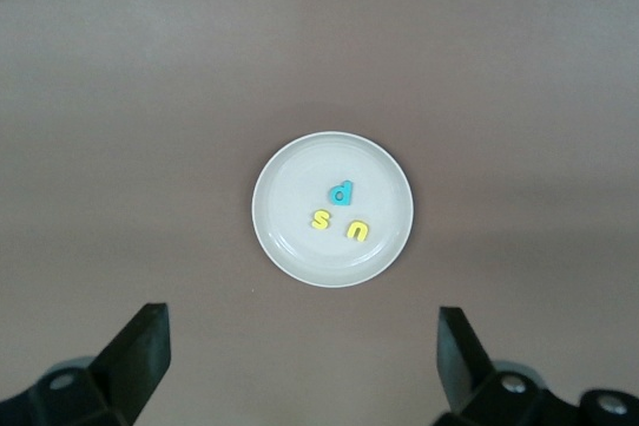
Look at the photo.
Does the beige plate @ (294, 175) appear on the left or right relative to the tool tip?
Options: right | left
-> left
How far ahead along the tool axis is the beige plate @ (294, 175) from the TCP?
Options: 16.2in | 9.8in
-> 16.2in
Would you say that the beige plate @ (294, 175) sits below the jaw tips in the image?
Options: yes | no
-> no
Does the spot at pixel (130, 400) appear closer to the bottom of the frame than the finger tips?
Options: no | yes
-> yes
